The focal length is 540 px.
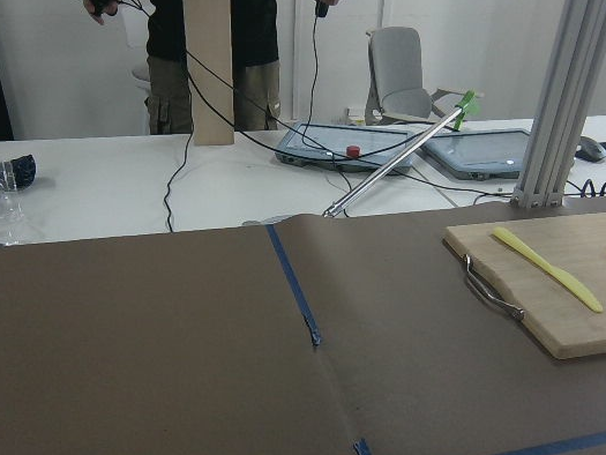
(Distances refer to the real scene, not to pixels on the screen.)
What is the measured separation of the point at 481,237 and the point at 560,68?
0.749 ft

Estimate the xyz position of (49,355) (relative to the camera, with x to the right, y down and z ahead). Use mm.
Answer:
(-229, 115, 478)

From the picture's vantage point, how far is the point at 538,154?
2.394 ft

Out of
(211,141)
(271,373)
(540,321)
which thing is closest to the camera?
(271,373)

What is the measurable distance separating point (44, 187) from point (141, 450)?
0.78 meters

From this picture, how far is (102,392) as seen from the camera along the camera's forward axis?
442mm

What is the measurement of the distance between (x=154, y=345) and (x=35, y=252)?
235mm

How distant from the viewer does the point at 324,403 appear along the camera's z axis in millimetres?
439

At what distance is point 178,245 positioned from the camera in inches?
25.73

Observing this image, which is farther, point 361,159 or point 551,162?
point 361,159

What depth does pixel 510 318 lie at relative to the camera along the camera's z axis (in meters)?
0.55

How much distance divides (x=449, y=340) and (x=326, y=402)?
149 mm

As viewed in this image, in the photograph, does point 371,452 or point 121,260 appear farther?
point 121,260

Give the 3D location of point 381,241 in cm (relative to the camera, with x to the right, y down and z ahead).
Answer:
(9.9, 1.8, 68.0)

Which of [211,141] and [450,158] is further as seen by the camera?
[211,141]

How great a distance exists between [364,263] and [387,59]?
5.203 feet

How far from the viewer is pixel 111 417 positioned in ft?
1.37

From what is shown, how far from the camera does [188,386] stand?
0.45 metres

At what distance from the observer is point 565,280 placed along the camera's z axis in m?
0.58

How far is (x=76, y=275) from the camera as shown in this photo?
591 mm

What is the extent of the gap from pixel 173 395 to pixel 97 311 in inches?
5.85

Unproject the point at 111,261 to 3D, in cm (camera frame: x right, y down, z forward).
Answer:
(-22.1, 3.9, 61.7)

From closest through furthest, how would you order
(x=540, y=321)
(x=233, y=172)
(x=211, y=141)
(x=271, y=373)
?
(x=271, y=373) → (x=540, y=321) → (x=233, y=172) → (x=211, y=141)
